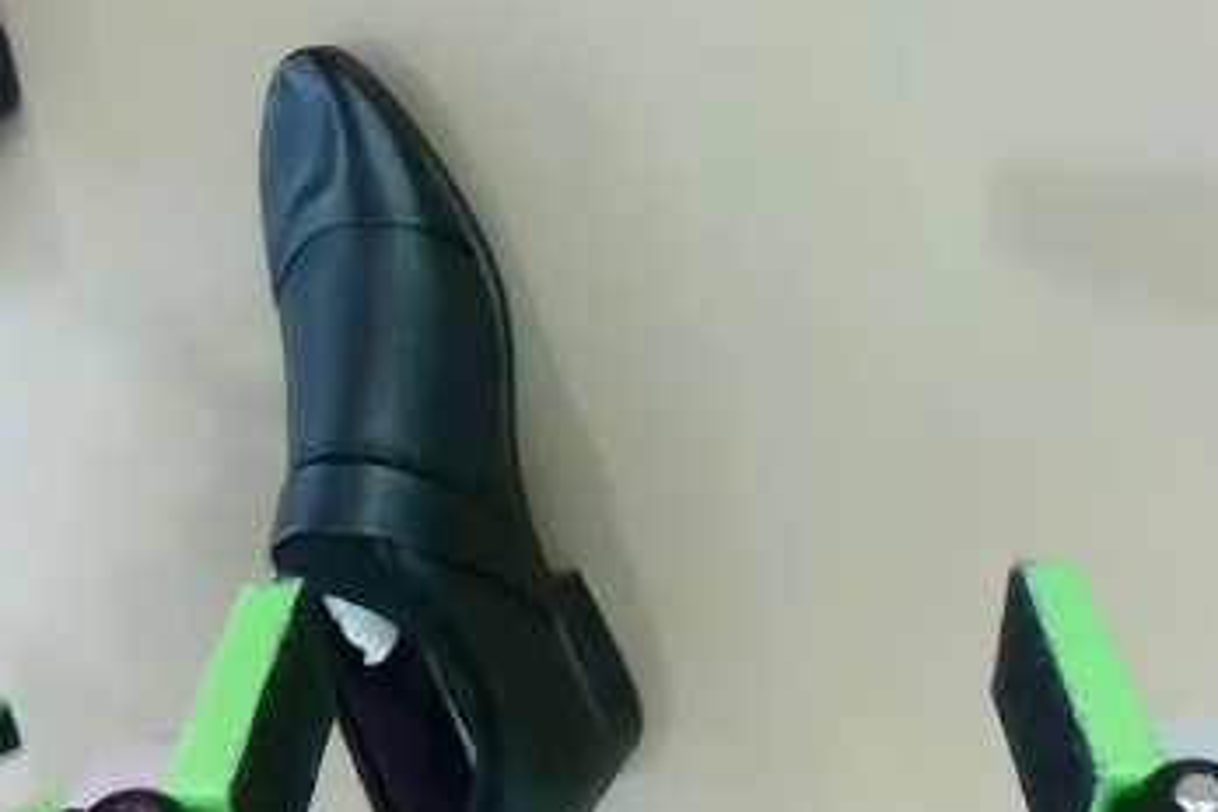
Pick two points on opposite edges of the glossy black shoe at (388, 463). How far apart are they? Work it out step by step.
Physical size ≈ 7.6 cm
Edge pixels: (282, 498), (511, 423)
Size in the image = √((511 - 282)² + (498 - 423)²) = 241 px
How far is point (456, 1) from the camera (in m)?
0.415
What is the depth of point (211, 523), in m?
0.507
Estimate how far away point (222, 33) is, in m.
0.463
